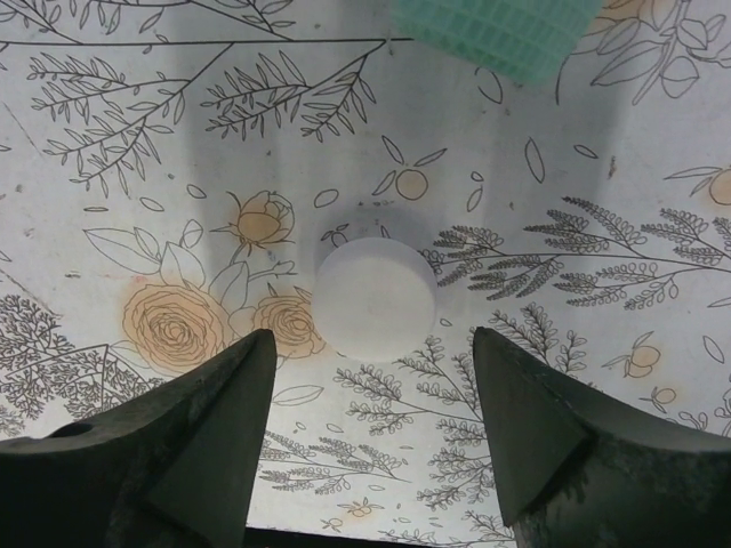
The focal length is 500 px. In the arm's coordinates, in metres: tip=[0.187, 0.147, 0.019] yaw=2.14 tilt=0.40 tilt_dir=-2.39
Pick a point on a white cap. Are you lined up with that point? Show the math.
White cap: at (375, 300)
Spot straight below the gripper: (374, 329)
Error right in the image ≈ 0.000 m
Error up in the image ≈ 0.011 m
Image right, in the arm's axes = (cos(yaw), sin(yaw)) = (cos(2.14), sin(2.14)) = (-0.539, 0.842)
Image up, in the arm's axes = (-sin(yaw), cos(yaw)) = (-0.842, -0.539)
Move = error right × image right + error up × image up = 0.000 × (-0.539, 0.842) + 0.011 × (-0.842, -0.539) = (-0.009, -0.006) m
New position = tip + move = (0.187, 0.147) + (-0.009, -0.006) = (0.178, 0.141) m
Length of the move = √((-0.009)² + (-0.006)²) = 0.011 m
Lined up (within 0.02 m)? 0.011 < 0.02, so yes
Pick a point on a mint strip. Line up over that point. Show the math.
Mint strip: at (492, 29)
Spot straight below the gripper: (374, 329)
Error right in the image ≈ 0.024 m
Error up in the image ≈ 0.084 m
Image right, in the arm's axes = (cos(yaw), sin(yaw)) = (cos(2.14), sin(2.14)) = (-0.539, 0.842)
Image up, in the arm's axes = (-sin(yaw), cos(yaw)) = (-0.842, -0.539)
Move = error right × image right + error up × image up = 0.024 × (-0.539, 0.842) + 0.084 × (-0.842, -0.539) = (-0.084, -0.025) m
New position = tip + move = (0.187, 0.147) + (-0.084, -0.025) = (0.103, 0.122) m
Length of the move = √((-0.084)² + (-0.025)²) = 0.088 m
Lined up already (within 0.02 m)? 0.088 ≥ 0.02, so no
